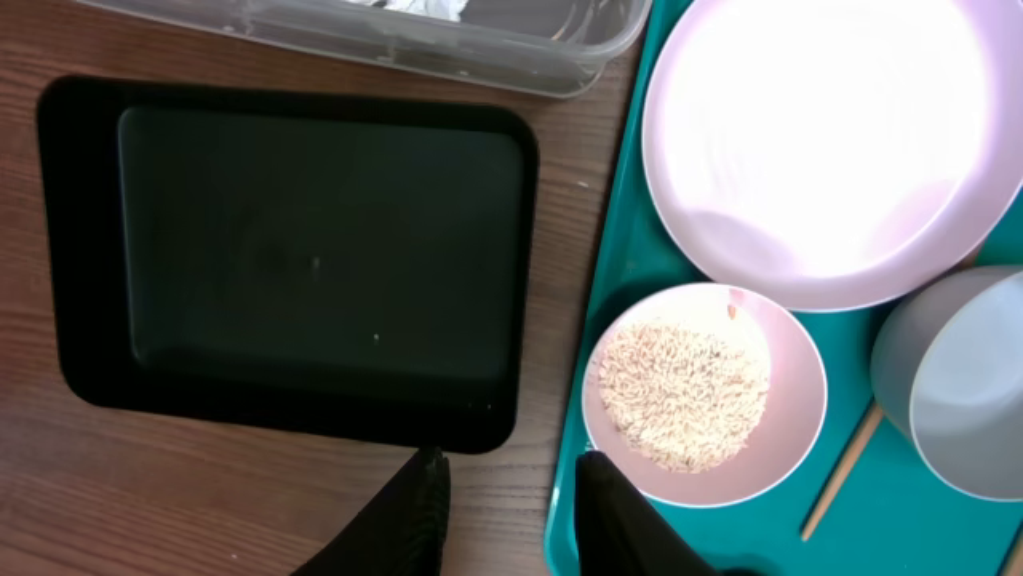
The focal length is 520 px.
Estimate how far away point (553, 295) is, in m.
0.308
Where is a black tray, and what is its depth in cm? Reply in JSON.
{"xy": [290, 229], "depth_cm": 31.3}
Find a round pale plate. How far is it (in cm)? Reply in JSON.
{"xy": [833, 119], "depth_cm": 27.0}
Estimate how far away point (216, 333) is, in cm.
33.2
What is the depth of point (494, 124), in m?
0.287
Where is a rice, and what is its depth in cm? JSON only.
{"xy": [683, 373], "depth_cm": 29.2}
